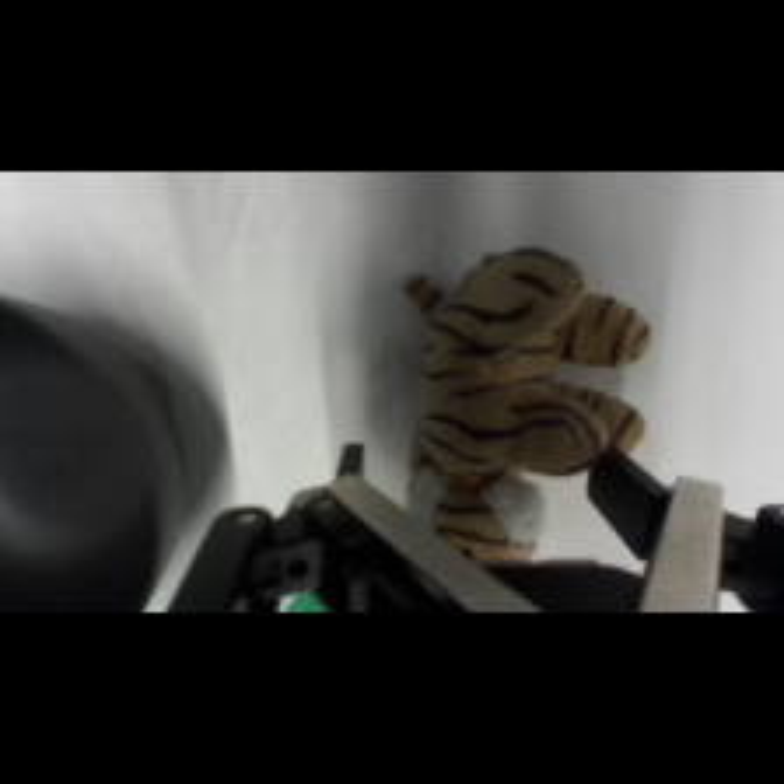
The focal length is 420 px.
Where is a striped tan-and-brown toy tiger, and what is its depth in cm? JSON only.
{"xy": [495, 411], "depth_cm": 14.3}
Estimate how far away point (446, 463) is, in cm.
15.7
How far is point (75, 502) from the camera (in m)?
0.223
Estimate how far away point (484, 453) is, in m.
0.146
